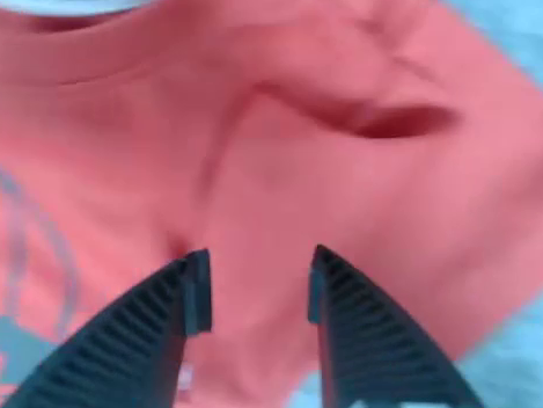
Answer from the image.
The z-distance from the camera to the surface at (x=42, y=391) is 84mm.
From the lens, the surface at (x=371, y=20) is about 157mm away.
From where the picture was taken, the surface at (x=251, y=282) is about 194mm away.
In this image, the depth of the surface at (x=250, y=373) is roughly 212mm.
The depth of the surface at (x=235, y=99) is 164mm.
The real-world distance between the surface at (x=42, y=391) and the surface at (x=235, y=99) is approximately 105mm.
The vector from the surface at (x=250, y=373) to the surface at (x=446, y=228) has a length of 94mm.
